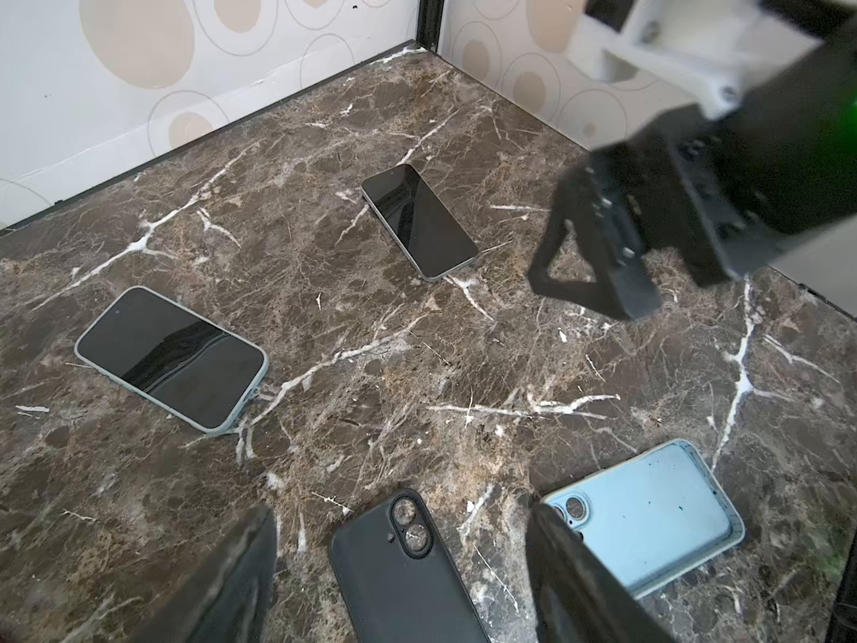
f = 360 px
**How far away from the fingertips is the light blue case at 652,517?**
Distance is 28.2 centimetres.

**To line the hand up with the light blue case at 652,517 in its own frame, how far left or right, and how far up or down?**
Go 19.6 centimetres right and 16.3 centimetres down.

